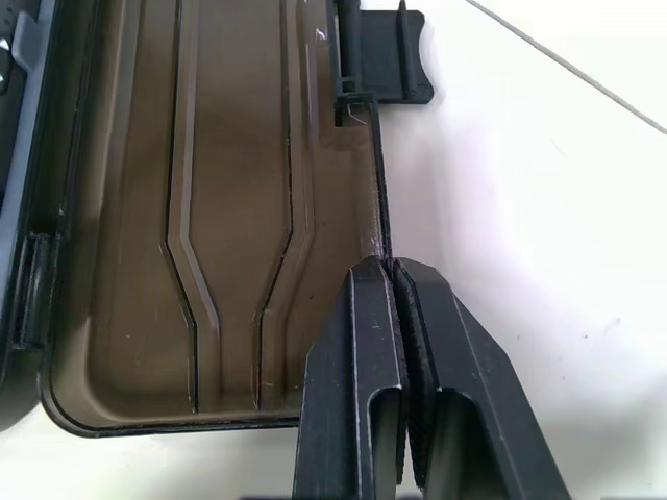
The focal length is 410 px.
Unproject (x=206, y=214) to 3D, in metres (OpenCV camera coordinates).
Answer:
(-0.032, -0.009, 0.105)

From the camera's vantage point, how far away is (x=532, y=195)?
11.8cm

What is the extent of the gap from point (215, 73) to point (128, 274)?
63mm

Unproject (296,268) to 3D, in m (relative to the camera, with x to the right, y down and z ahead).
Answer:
(-0.008, 0.004, 0.100)

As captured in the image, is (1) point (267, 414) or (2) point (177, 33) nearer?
(1) point (267, 414)

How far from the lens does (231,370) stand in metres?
0.091

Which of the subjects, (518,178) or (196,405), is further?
(518,178)

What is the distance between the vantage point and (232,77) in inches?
4.70

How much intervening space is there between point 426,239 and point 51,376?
3.81 inches

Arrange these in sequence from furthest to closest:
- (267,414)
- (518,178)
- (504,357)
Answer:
(518,178) → (267,414) → (504,357)

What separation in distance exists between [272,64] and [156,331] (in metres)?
0.082

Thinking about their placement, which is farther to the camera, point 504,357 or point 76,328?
point 76,328

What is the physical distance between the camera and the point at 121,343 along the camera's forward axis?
0.094 m

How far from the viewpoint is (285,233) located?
0.103 meters

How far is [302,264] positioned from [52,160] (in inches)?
2.83

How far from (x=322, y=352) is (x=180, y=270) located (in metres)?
0.051

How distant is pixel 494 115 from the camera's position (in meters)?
0.127

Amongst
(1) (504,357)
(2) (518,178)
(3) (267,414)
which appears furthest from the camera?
(2) (518,178)

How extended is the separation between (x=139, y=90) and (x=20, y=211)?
0.046 metres

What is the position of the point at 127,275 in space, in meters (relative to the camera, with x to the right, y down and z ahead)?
(-0.049, 0.006, 0.099)

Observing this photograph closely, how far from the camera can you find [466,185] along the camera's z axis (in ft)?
0.389

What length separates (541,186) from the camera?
11.9 centimetres

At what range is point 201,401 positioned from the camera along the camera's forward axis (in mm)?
89
